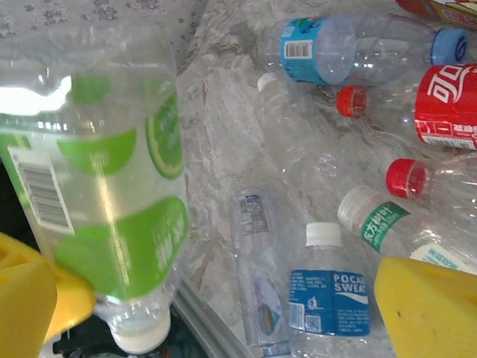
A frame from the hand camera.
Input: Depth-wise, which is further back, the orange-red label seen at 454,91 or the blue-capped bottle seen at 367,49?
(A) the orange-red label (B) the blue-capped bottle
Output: (B)
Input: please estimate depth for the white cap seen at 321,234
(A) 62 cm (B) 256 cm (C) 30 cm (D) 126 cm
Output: (C)
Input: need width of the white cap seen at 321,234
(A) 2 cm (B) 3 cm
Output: (A)
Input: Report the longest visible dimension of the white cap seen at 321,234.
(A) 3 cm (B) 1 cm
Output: (A)
